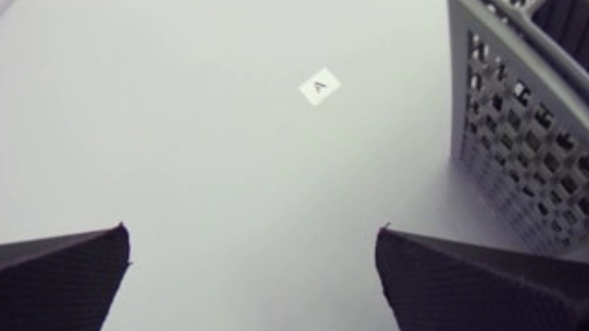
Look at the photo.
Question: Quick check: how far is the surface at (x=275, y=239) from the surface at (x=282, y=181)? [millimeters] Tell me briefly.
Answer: 29 millimetres or so.

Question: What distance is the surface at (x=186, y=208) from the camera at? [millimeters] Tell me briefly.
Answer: Maybe 217 millimetres.

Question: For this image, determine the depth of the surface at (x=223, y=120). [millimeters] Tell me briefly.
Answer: About 227 millimetres.

